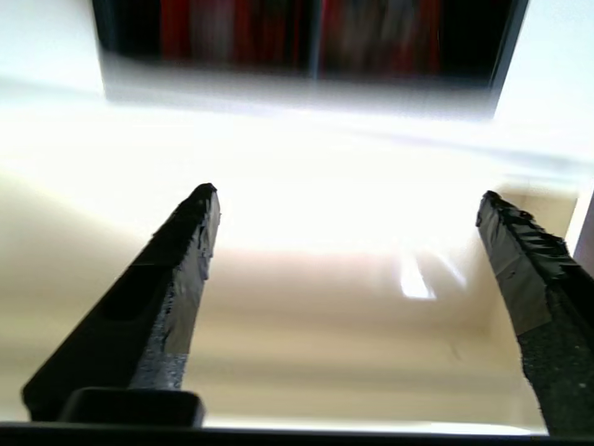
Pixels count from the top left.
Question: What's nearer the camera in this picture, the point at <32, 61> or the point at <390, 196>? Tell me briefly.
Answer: Pretty sure it's the point at <32, 61>.

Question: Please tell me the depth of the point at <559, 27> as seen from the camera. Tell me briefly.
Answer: 21.1 cm from the camera.

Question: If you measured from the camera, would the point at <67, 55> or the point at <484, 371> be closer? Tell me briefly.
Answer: I'd say the point at <67, 55>.

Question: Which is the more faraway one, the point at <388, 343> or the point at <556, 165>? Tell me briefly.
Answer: The point at <388, 343>, it's more distant.

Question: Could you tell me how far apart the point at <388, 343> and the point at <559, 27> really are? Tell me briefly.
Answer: That's roughly 29.9 cm.

